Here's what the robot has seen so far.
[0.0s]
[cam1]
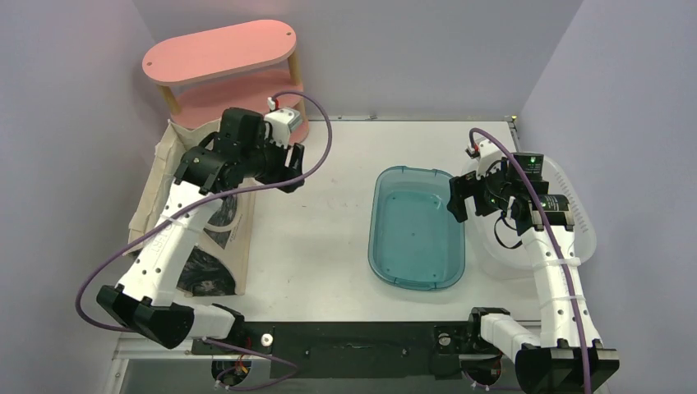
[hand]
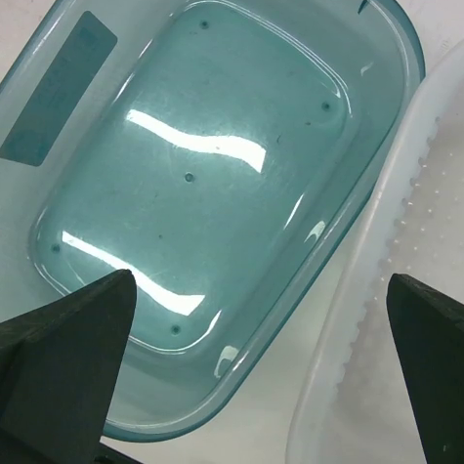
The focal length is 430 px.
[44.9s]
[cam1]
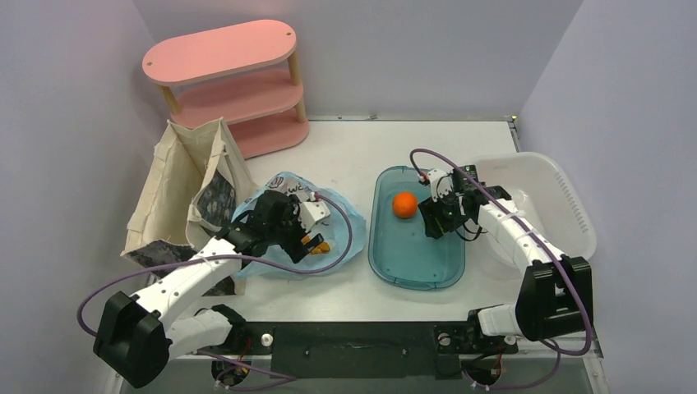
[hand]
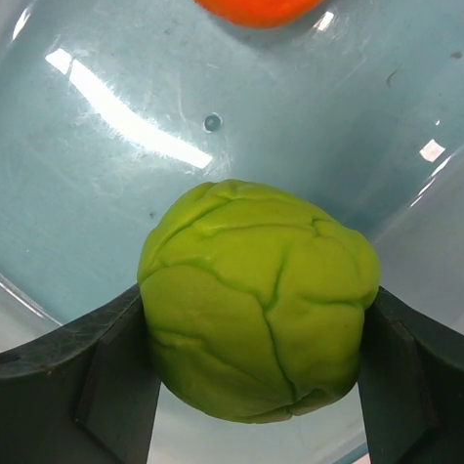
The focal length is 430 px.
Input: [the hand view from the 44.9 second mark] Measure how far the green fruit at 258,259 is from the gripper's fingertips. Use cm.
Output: approximately 5 cm
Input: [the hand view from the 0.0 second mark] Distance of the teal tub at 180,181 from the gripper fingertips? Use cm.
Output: approximately 24 cm
